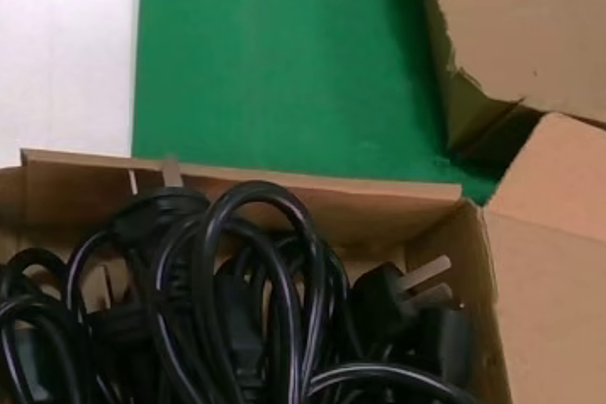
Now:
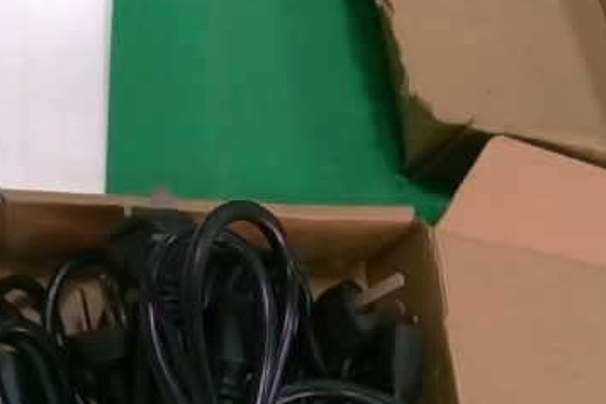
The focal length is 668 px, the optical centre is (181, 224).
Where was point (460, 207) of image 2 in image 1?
[510, 188]
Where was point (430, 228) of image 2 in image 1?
[478, 208]
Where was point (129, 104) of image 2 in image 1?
[157, 75]
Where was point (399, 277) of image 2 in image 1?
[445, 260]
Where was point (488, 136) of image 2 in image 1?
[540, 114]
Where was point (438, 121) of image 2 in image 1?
[487, 97]
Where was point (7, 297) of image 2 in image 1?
[25, 272]
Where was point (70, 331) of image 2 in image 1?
[91, 309]
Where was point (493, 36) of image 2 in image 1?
[539, 15]
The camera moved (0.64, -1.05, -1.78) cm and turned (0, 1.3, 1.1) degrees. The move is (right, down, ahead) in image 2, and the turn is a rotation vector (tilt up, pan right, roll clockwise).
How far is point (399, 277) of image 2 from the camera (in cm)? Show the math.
Same point in image 1: (445, 260)
Lens distortion: small
Corrected for the turn = (445, 260) rotated by (0, -1.3, -1.1) degrees = (428, 255)
Parallax in x = 428 − 399 = 29 px
Pixels from centre = 428 − 181 = 247 px
Depth = (focal length × move right − pixels from centre × move ahead) ÷ parallax = (668 × 0.64 − 247 × (-1.78)) ÷ 29 = (427.52 − (-439.66)) ÷ 29 = 867.18 ÷ 29 = 29.9 cm
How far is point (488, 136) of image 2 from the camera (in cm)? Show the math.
Same point in image 1: (540, 114)
Lens distortion: small
Corrected for the turn = (540, 114) rotated by (0, -1.3, -1.1) degrees = (519, 109)
Parallax in x = 519 − 488 = 31 px
Pixels from centre = 519 − 181 = 338 px
Depth = (focal length × move right − pixels from centre × move ahead) ÷ parallax = (668 × 0.64 − 338 × (-1.78)) ÷ 31 = (427.52 − (-601.64)) ÷ 31 = 1029.16 ÷ 31 = 33.2 cm
